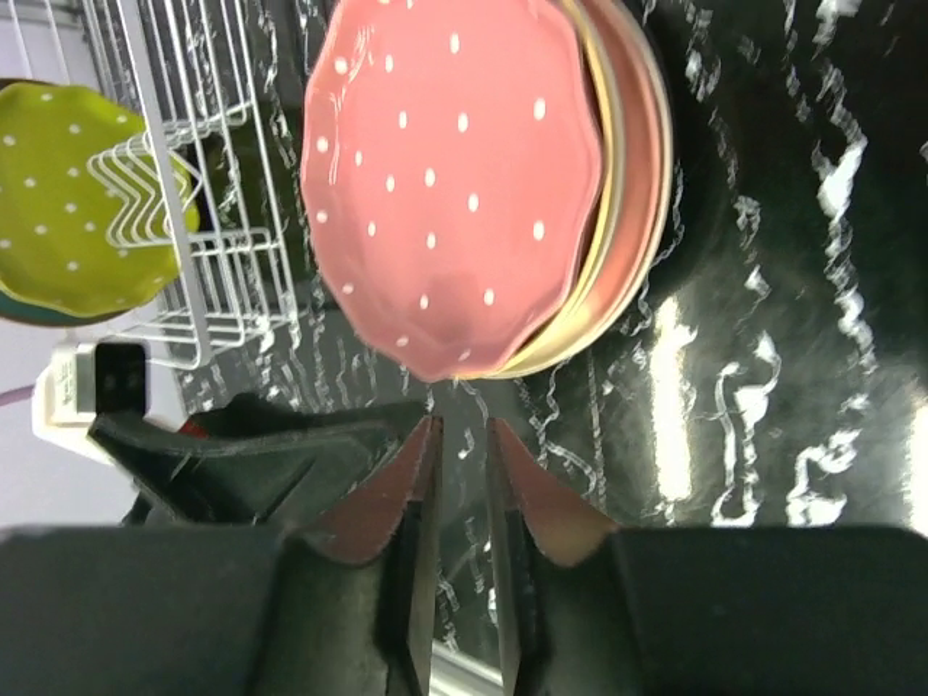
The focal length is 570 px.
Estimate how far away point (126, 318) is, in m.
0.736
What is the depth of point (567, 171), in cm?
22.4
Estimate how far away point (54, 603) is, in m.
0.031
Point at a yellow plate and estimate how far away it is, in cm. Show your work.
Position in the image: (60, 264)
Endpoints: (89, 89), (89, 315)
Size in pixels = 315 - 89 = 226 px
Real size ≈ 19.7 cm
Distance from the camera = focal length * real size / size in pixels = 570 * 19.7 / 226 = 49.7 cm
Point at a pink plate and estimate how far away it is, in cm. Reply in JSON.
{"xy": [453, 158], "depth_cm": 26.7}
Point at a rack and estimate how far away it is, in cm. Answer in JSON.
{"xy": [171, 61], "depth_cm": 53.3}
